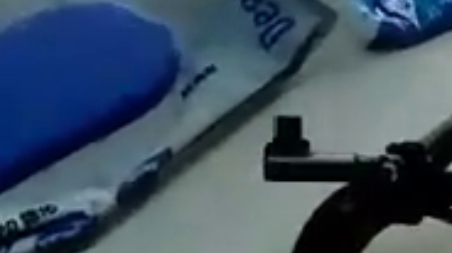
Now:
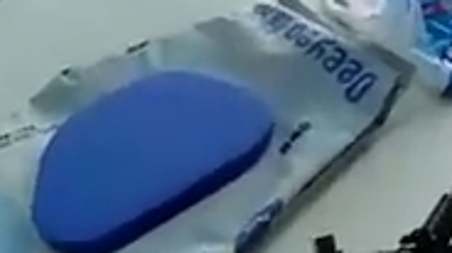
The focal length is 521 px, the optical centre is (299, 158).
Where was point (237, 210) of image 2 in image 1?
[127, 155]
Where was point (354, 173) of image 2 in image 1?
[259, 123]
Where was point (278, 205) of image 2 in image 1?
[168, 154]
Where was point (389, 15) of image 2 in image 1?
out of view
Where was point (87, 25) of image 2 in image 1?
out of view
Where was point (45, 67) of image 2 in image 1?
out of view
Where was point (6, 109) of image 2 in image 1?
out of view
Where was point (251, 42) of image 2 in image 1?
out of view
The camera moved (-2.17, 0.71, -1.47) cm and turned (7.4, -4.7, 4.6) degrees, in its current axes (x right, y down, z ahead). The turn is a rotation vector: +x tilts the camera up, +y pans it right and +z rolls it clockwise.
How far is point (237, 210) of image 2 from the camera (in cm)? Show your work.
Same point in image 1: (127, 155)
Lens distortion: too large to triangulate
Depth ≈ 19.7 cm
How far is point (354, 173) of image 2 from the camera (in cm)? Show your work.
Same point in image 1: (259, 123)
Lens distortion: small
With the camera's turn undone = (259, 123) rotated by (-7.4, 4.7, -4.6) degrees = (302, 192)
Parallax in x = 302 − 354 = -52 px
Pixels from centre = 302 − 299 = 3 px
Depth = (focal length × move right − pixels from centre × move ahead) ÷ parallax = (521 × (-2.17) − 3 × (-1.47)) ÷ (-52) = (-1130.57 − (-4.41)) ÷ (-52) = -1126.16 ÷ (-52) = 21.7 cm
